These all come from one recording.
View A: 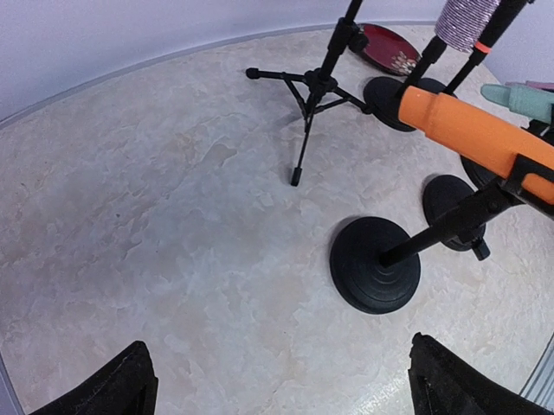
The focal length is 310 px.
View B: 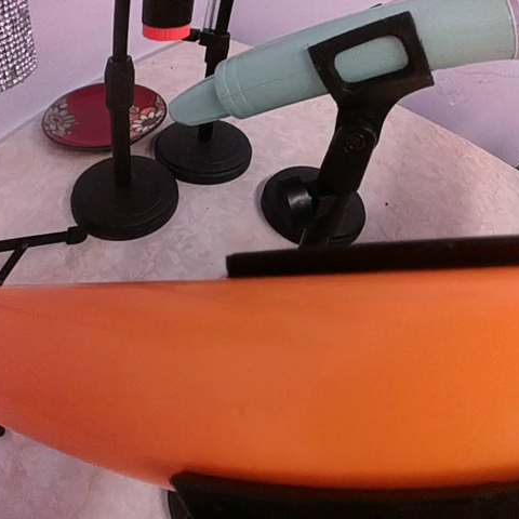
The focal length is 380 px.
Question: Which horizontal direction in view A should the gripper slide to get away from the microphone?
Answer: left

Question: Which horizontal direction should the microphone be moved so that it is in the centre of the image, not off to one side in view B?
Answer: right

